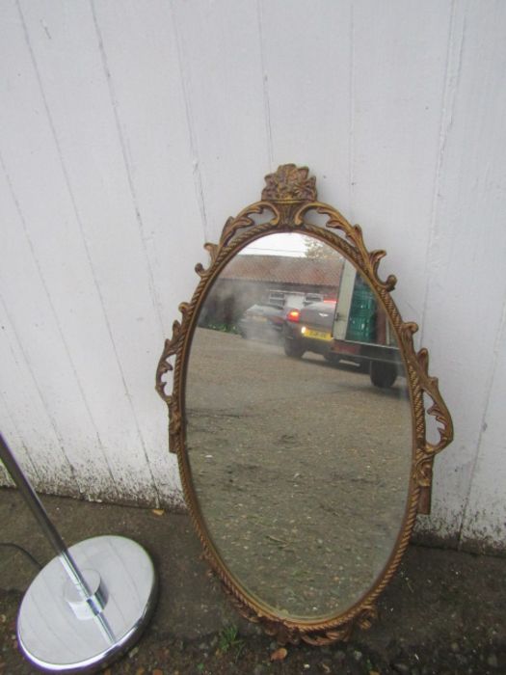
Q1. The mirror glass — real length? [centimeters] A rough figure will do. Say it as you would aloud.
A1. fifty-four centimetres

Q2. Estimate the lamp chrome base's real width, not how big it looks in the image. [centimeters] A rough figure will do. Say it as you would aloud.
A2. twenty-seven centimetres

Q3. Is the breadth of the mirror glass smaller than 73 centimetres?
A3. yes

